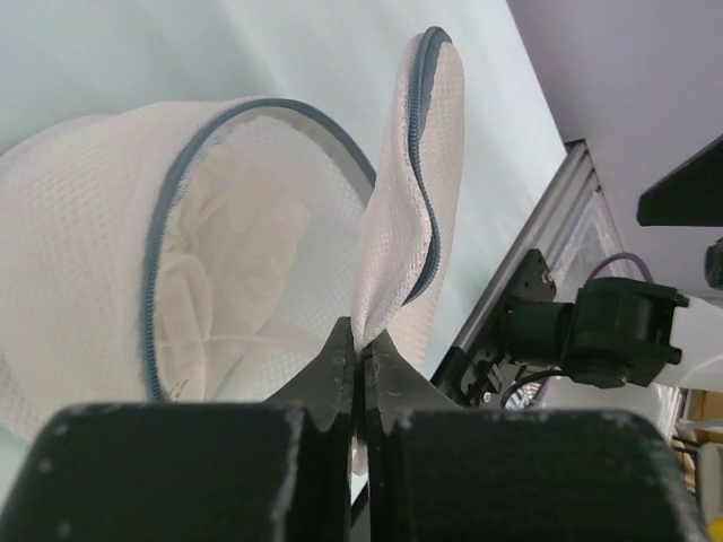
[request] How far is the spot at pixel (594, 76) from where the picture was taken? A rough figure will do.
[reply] Roughly 0.53 metres.
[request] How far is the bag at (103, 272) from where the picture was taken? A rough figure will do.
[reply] Roughly 0.14 metres.
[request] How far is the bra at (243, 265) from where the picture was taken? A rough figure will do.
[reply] Roughly 0.24 metres.
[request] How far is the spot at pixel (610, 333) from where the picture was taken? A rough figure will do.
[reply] Roughly 0.35 metres.
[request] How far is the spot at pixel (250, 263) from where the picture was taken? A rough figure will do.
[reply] Roughly 0.24 metres.
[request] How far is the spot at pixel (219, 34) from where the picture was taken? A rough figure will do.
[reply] Roughly 0.26 metres.
